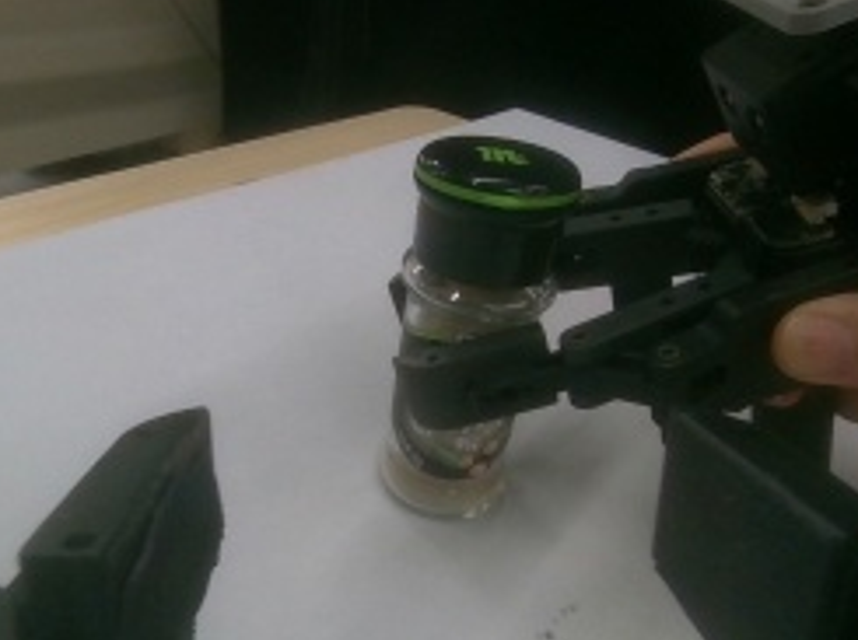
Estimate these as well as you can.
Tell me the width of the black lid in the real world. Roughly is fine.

~4 centimeters

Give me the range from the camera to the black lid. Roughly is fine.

~18 centimeters

